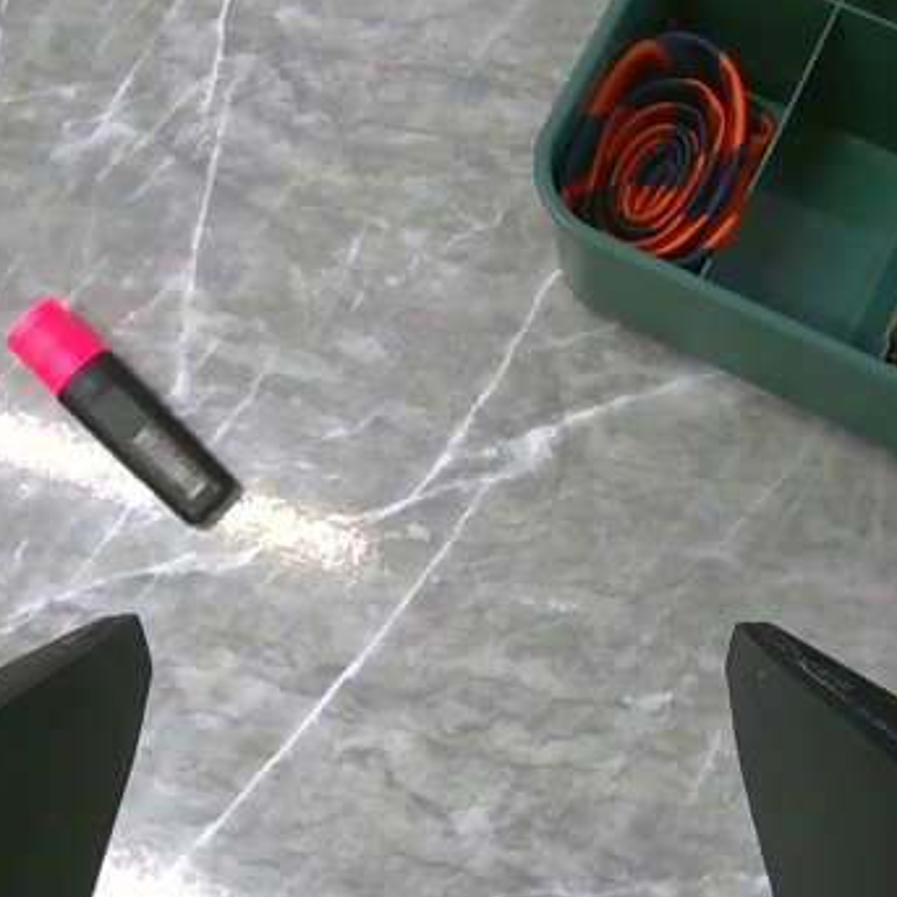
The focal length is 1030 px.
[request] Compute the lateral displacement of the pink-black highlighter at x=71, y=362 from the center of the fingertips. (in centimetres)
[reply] Left by 14.6 cm.
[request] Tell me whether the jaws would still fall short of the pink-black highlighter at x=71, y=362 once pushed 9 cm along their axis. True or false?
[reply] True.
